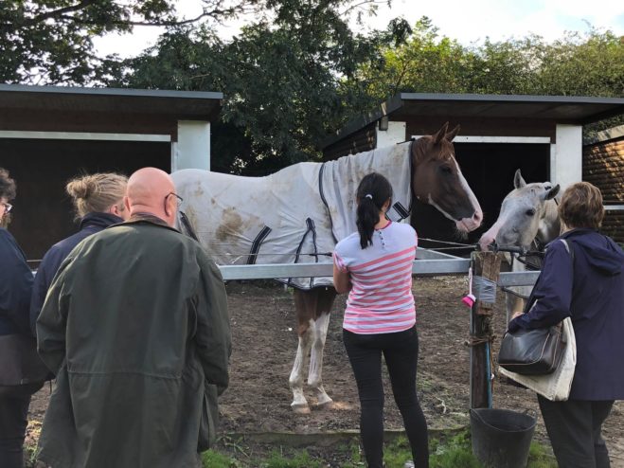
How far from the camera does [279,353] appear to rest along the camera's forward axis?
18.9 feet

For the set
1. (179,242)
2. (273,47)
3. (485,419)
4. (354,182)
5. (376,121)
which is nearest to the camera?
(179,242)

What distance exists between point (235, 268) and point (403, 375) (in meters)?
1.06

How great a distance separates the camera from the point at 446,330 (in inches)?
271

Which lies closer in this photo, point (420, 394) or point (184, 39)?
point (420, 394)

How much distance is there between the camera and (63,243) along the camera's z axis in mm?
2244

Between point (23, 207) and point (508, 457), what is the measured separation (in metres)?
12.5

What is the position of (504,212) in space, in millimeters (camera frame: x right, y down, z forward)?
(1601, -177, 4473)

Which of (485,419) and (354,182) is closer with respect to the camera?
(485,419)

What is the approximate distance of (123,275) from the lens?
1731 millimetres

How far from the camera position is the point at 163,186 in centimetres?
192

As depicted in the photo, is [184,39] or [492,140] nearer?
[492,140]

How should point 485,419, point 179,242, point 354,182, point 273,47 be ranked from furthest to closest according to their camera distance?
point 273,47
point 354,182
point 485,419
point 179,242

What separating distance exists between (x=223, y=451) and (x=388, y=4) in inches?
555

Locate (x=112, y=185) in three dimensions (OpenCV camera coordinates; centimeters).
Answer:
(-88, -22, 238)

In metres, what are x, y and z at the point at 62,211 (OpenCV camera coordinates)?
(-5.95, -0.53, 12.79)

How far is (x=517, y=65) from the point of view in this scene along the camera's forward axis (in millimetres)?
21328

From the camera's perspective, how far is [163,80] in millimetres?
12023

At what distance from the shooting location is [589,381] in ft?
7.79

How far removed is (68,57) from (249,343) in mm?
12051

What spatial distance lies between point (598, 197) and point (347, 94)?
11263 mm

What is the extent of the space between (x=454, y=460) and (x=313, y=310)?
55.4 inches

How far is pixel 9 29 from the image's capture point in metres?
13.6
